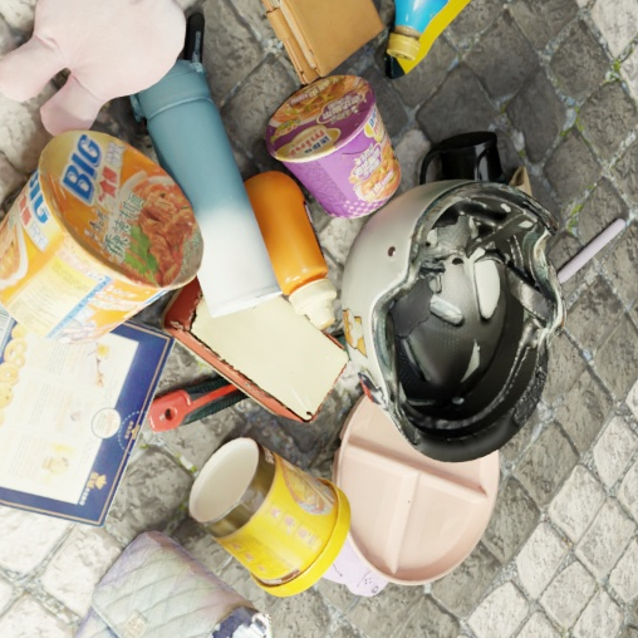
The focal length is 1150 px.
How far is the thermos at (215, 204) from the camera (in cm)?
97.3
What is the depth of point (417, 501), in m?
1.196
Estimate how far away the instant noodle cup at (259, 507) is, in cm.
108.1
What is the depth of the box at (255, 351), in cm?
105.5
